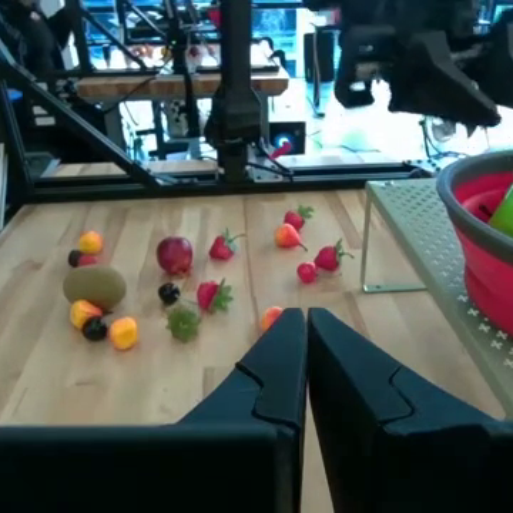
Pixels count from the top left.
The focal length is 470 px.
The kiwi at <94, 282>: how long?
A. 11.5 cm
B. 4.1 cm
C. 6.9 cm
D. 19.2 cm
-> C
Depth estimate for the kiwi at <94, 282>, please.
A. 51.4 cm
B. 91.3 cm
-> A
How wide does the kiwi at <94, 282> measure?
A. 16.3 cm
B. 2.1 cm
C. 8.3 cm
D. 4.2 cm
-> D
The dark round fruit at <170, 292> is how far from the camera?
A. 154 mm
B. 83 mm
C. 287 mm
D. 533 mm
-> D
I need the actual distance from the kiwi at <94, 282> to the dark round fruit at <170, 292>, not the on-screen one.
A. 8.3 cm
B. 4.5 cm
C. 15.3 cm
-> A
